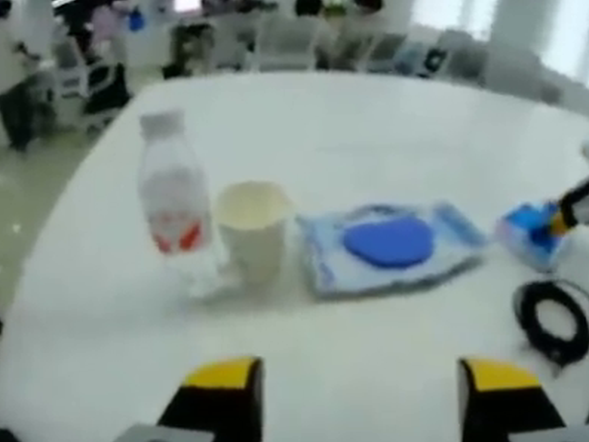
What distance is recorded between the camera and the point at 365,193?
0.43 m

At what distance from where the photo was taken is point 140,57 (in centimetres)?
384.3

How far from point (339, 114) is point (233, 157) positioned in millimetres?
296

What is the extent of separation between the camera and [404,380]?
22.0 centimetres

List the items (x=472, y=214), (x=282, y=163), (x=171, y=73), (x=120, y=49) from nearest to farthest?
(x=472, y=214)
(x=282, y=163)
(x=171, y=73)
(x=120, y=49)

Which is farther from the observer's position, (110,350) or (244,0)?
(244,0)

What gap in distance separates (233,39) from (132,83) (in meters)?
1.79

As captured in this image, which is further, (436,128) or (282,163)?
(436,128)

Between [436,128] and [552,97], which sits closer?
[436,128]

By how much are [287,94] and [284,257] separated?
1.941 ft

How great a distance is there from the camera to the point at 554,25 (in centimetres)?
158.7

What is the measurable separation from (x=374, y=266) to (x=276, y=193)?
124mm

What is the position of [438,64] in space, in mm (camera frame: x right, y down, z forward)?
(1051, -1235, 2042)

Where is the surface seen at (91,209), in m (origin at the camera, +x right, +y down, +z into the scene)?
(-0.303, -0.018, 0.394)

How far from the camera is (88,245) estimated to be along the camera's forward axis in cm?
33.8

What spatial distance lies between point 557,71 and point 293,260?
2.83 meters

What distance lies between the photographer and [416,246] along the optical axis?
32.8 centimetres

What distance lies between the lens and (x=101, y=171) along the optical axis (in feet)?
1.56

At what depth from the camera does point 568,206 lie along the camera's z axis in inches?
11.81

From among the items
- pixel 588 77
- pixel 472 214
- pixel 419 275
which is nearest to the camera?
pixel 419 275

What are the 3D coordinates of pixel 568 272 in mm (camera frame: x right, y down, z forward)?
(364, 68, 301)

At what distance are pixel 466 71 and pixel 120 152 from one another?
2.35 metres

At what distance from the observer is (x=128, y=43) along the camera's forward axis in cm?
375.8
